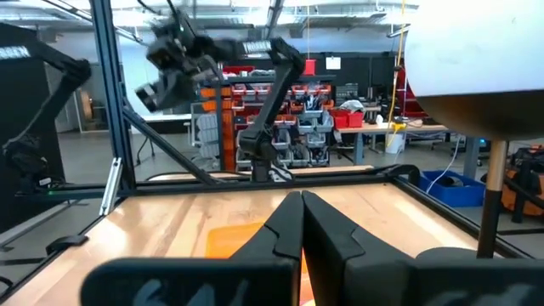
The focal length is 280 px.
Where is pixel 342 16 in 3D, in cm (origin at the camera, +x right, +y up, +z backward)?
(115.2, 231.5, -458.2)

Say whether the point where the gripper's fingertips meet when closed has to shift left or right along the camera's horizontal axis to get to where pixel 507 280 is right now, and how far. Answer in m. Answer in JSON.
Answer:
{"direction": "right", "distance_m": 0.019}

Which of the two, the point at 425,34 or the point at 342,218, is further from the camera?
the point at 425,34

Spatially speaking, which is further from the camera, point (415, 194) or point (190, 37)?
point (415, 194)

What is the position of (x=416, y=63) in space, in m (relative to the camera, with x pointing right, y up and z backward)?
(0.152, 0.097, -0.289)

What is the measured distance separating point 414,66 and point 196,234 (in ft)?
1.478

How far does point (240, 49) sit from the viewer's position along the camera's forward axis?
2.141ft

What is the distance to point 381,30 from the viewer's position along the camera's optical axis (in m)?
4.620

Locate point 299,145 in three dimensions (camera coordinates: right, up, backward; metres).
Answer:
(0.227, 0.075, -2.395)

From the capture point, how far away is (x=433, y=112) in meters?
0.296

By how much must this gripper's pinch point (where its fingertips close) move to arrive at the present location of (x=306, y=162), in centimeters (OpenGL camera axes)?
(27.1, -5.3, -224.6)

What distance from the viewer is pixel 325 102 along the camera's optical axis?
2.312 meters

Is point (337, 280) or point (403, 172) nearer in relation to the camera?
point (337, 280)

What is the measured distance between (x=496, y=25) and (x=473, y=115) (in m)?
0.077

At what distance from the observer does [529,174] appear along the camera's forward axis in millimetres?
2114

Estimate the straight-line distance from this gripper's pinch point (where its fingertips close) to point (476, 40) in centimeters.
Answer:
23.4

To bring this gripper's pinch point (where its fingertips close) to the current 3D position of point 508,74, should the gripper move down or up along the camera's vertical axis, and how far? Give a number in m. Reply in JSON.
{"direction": "up", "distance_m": 0.084}

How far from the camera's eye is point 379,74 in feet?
14.444

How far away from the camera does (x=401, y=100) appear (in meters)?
3.918

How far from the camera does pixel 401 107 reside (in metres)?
3.892

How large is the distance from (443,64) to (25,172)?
2.974ft

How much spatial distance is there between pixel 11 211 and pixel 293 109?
7.980 ft

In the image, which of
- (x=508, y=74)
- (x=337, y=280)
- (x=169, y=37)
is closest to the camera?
(x=337, y=280)

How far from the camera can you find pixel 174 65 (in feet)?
1.614

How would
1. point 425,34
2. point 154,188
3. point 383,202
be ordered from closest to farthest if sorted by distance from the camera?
point 425,34
point 383,202
point 154,188

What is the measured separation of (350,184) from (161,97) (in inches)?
20.67

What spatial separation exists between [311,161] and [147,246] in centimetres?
196.9
